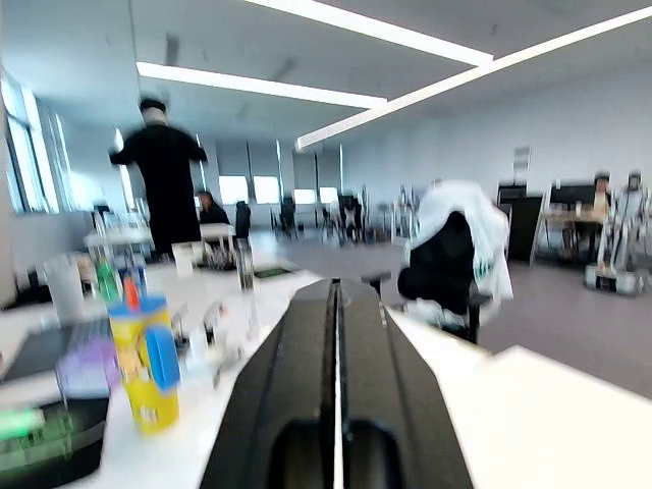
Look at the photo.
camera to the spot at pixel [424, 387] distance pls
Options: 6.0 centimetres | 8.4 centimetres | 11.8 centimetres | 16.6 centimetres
6.0 centimetres
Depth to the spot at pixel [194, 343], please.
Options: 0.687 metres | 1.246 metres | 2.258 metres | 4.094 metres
0.687 metres
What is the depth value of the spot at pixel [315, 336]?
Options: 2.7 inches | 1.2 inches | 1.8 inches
2.7 inches
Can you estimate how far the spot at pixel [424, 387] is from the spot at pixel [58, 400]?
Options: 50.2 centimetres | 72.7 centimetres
72.7 centimetres
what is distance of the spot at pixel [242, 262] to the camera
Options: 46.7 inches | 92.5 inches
46.7 inches
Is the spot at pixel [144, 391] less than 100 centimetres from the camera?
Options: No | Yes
Yes
